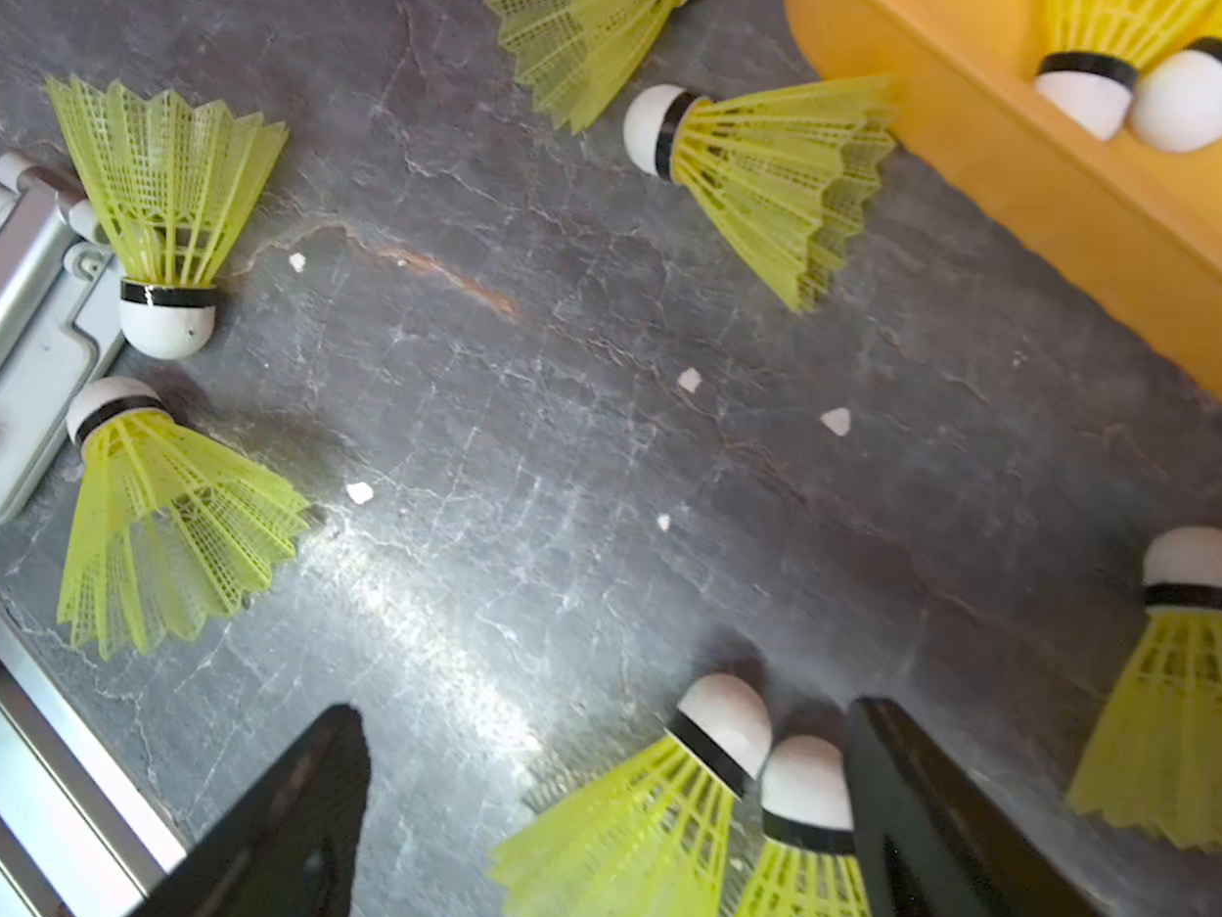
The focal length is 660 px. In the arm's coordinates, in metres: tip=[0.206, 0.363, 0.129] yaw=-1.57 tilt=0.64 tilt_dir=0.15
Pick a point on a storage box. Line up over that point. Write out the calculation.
Storage box: pixel (1219, 245)
Where the gripper would land: (647, 609)
Offset right in the image ≈ 0.131 m
Offset up in the image ≈ 0.085 m
Image right, in the arm's axes = (cos(yaw), sin(yaw)) = (cos(-1.57), sin(-1.57)) = (0.001, -1.000)
Image up, in the arm's axes = (-sin(yaw), cos(yaw)) = (1.000, 0.001)
Move = offset right × image right + offset up × image up = 0.131 × (0.001, -1.000) + 0.085 × (1.000, 0.001) = (0.085, -0.131) m
Goal = tip + move = (0.206, 0.363) + (0.085, -0.131) = (0.291, 0.232) m
Length of the move = √(0.085² + (-0.131)²) = 0.156 m
Lined up already (within 0.02 m)? 0.156 ≥ 0.02, so no
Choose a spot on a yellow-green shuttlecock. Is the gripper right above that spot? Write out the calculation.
Yellow-green shuttlecock: pixel (189, 522)
Where the gripper would land: (647, 609)
Offset right in the image ≈ -0.149 m
Offset up in the image ≈ 0.024 m
Image right, in the arm's axes = (cos(yaw), sin(yaw)) = (cos(-1.57), sin(-1.57)) = (0.001, -1.000)
Image up, in the arm's axes = (-sin(yaw), cos(yaw)) = (1.000, 0.001)
Move = offset right × image right + offset up × image up = -0.149 × (0.001, -1.000) + 0.024 × (1.000, 0.001) = (0.024, 0.149) m
Goal = tip + move = (0.206, 0.363) + (0.024, 0.149) = (0.230, 0.512) m
Length of the move = √(0.024² + 0.149²) = 0.151 m
Lined up (within 0.02 m)? 0.151 ≥ 0.02, so no
